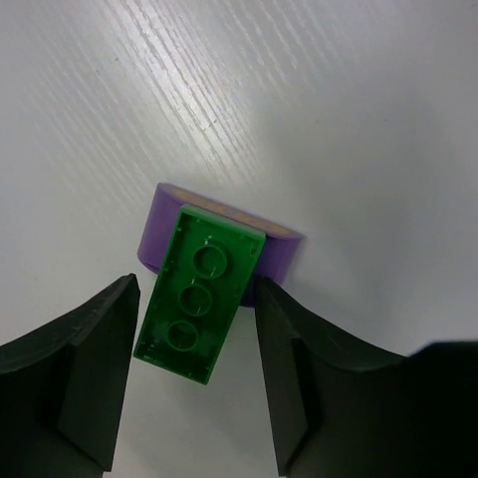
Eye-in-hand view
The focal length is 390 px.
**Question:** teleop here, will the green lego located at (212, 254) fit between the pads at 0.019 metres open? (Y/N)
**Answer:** N

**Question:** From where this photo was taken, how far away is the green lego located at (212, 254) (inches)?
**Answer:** Somewhere near 5.3 inches.

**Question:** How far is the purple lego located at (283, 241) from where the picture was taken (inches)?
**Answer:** About 5.8 inches from the camera.

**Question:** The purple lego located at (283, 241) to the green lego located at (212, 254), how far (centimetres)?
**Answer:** Around 3.0 centimetres.

